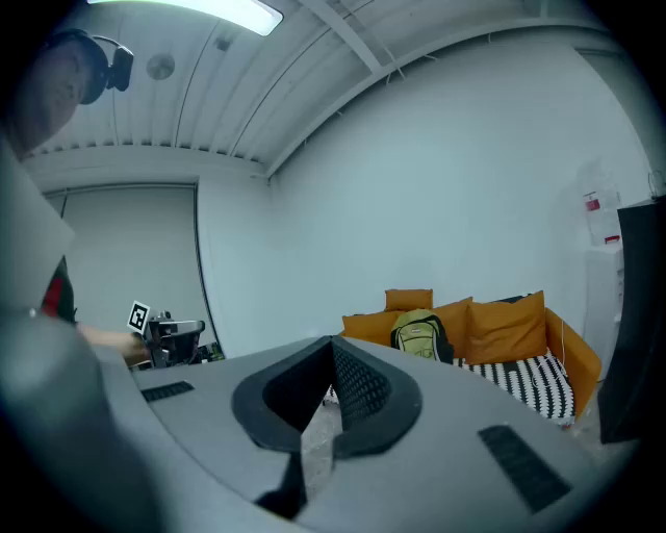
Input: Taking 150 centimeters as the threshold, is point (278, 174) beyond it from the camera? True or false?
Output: true
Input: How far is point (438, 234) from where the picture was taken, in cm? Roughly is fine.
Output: 96 centimeters
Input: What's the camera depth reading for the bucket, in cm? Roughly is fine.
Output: no bucket in view
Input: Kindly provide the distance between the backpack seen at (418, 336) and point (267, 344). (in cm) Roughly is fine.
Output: 171 centimeters
